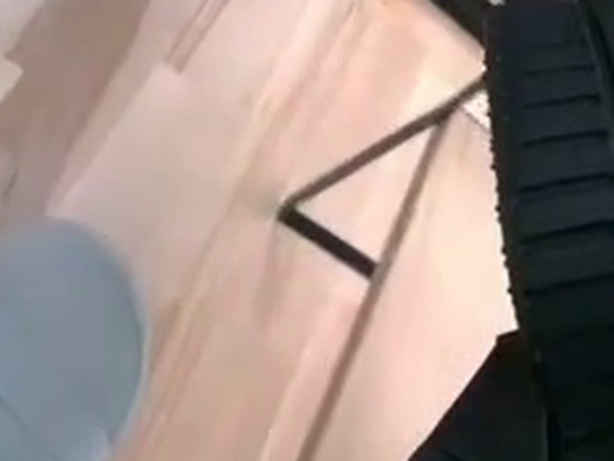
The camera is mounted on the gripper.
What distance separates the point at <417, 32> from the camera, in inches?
22.8 in
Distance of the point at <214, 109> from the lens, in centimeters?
48.2 cm
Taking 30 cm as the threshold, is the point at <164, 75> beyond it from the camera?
yes
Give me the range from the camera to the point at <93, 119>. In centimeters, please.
44.6 cm
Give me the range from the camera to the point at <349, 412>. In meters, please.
0.291 m
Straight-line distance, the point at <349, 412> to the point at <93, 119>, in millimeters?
223 mm
